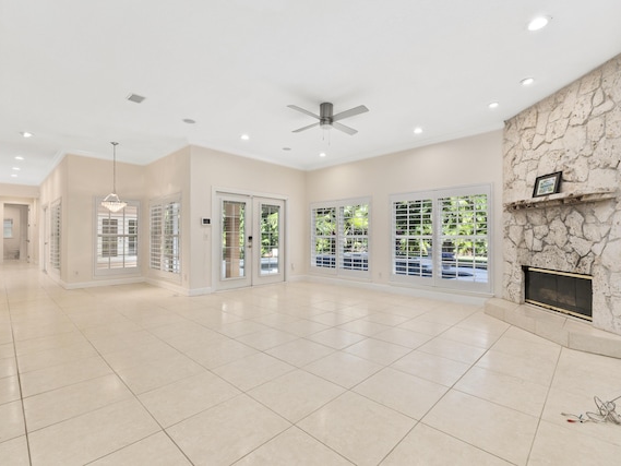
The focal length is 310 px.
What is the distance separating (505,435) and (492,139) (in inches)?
179

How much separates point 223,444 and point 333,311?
313cm

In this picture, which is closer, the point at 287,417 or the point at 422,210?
the point at 287,417

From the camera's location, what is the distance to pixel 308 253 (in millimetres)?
7983

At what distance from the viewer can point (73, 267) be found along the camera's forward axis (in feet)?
22.4

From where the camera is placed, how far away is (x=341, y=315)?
4.50m

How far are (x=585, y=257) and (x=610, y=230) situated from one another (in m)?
0.40

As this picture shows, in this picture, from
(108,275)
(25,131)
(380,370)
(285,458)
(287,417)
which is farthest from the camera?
(108,275)

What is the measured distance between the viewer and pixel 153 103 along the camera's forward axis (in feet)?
14.3

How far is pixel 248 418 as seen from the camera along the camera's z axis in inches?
78.3

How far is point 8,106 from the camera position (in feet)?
14.6

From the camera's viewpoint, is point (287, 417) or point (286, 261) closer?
point (287, 417)

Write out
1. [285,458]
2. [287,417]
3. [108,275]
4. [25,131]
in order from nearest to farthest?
1. [285,458]
2. [287,417]
3. [25,131]
4. [108,275]

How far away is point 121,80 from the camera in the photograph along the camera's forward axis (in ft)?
12.1

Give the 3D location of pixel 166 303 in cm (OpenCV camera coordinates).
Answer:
(-243, 120, 536)

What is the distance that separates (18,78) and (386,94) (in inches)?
170

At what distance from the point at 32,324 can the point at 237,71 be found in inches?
162

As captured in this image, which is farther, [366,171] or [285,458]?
[366,171]

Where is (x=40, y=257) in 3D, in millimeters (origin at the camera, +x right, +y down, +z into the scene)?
(-8214, 736, 9834)

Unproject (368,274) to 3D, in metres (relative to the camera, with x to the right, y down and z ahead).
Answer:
(1.26, 0.90, 6.63)

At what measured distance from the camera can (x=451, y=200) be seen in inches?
213

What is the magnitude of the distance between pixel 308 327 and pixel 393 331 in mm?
1059

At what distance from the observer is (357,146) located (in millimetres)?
6279
